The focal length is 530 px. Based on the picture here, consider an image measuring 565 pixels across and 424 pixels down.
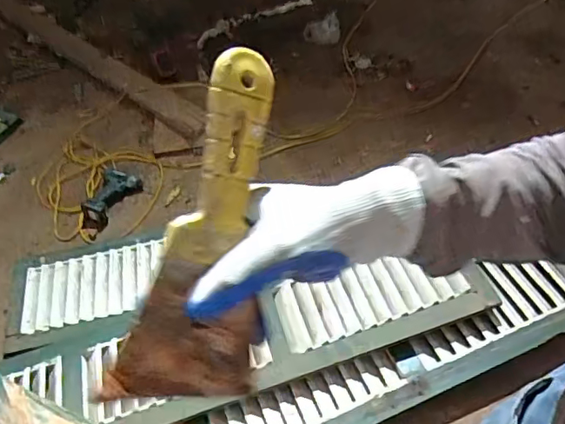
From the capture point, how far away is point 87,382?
1381 millimetres

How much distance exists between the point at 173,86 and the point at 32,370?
41.45 inches

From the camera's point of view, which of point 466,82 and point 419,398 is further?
point 466,82

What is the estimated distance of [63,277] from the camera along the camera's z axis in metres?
1.567

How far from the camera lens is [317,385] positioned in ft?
4.191

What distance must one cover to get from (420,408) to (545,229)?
101.1 cm

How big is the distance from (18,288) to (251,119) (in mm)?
1483

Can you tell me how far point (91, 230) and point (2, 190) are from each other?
36.5 cm

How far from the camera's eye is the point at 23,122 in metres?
2.002

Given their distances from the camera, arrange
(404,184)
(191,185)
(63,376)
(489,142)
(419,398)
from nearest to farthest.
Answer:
(404,184) → (419,398) → (63,376) → (191,185) → (489,142)

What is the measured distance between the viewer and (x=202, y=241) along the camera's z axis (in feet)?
0.964

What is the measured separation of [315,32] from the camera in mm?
2353

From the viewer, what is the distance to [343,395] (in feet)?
4.173

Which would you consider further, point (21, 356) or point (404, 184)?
point (21, 356)

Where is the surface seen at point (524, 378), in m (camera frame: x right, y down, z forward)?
(0.569, 0.391, 1.252)

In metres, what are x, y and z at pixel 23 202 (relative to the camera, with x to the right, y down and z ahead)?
(-0.856, -0.030, 1.765)

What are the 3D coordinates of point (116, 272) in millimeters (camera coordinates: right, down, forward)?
(-488, 178, 1570)

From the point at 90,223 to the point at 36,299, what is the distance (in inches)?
11.01

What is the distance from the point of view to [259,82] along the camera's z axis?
30.0cm

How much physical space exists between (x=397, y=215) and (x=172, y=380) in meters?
0.164

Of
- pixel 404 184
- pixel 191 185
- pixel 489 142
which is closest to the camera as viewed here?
pixel 404 184

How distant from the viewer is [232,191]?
0.991ft

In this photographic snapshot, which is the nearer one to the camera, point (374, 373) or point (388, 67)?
point (374, 373)
